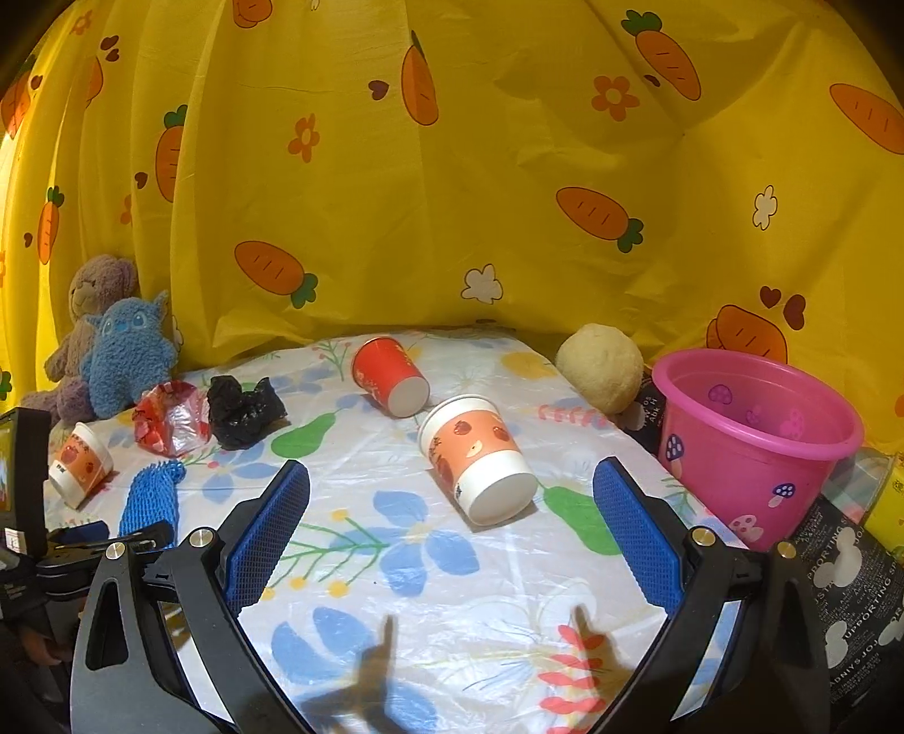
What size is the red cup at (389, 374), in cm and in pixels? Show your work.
Physical span ≈ 10.2 cm
Edges: (361, 346), (422, 407)
Span in the image = √((422 − 361)² + (407 − 346)²) = 86 px
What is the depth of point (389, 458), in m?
0.31
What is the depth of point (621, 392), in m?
0.46
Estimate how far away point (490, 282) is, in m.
0.49
